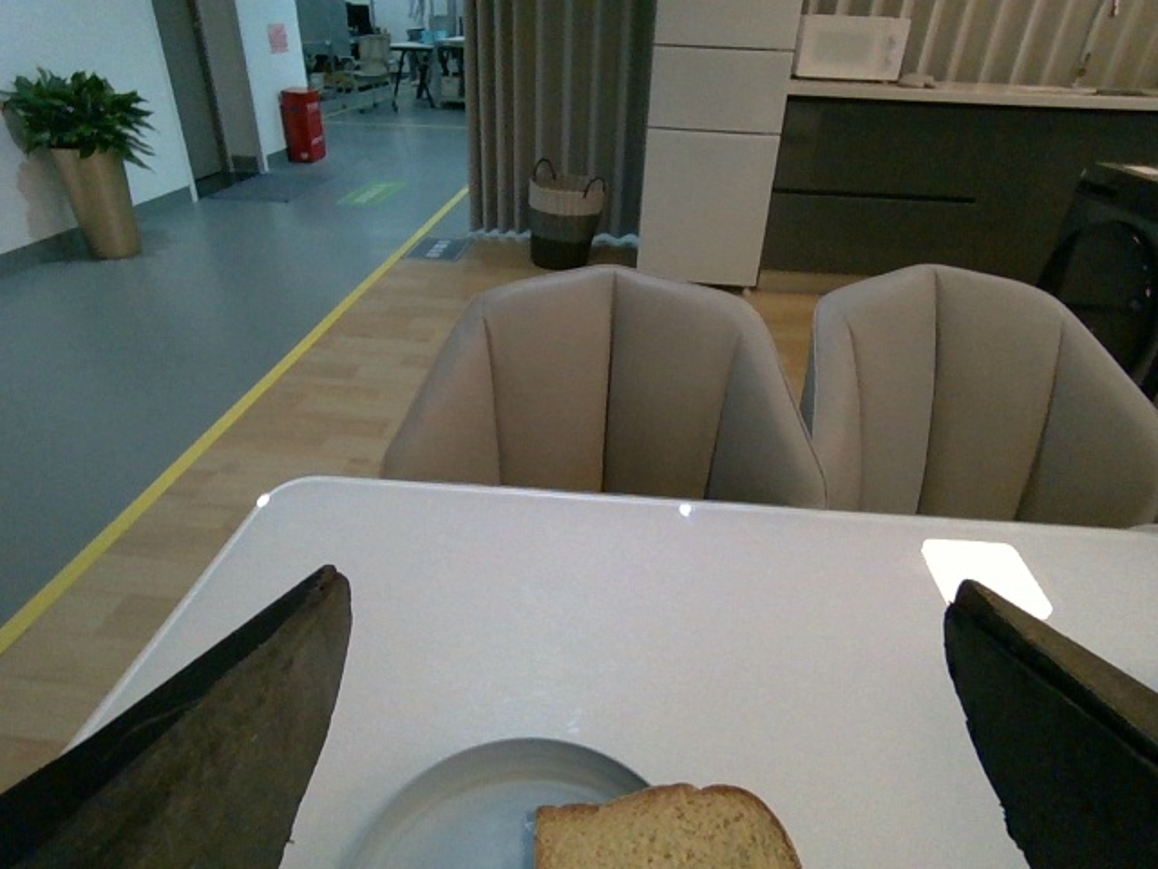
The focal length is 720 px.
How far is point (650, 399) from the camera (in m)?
0.807
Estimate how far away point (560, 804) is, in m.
0.429
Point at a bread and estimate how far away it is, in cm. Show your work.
Location: (668, 831)
Opposite edges: (534, 826), (782, 826)
Apparent size = 782 − 534 = 248 px
Real size ≈ 13.6 cm
Depth = focal length × real size / apparent size = 720 × 13.6 / 248 = 39.5 cm
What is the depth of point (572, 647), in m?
0.567
